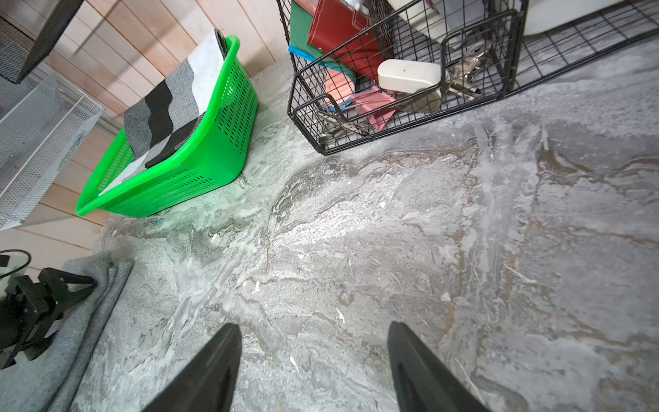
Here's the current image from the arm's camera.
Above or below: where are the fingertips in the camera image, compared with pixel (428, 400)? Above
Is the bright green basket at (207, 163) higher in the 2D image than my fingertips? Yes
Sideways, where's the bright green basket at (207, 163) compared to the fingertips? Left by 15.7 cm
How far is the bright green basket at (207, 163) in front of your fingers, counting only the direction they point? 24.8 cm
